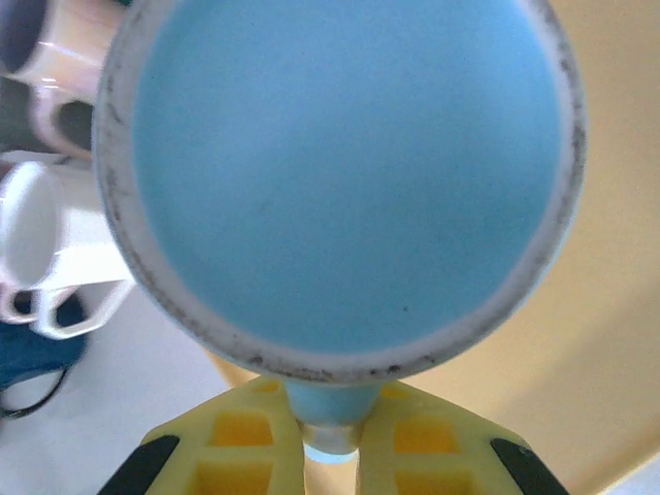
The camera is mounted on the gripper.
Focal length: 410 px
### closer one? point (500, 242) / point (425, 376)
point (500, 242)

### closer one? point (39, 316) / point (601, 312)
point (601, 312)

### closer one? point (91, 294) / point (318, 85)
point (318, 85)

### Report the depth value at point (413, 238). [inches] Just the number.
2.0

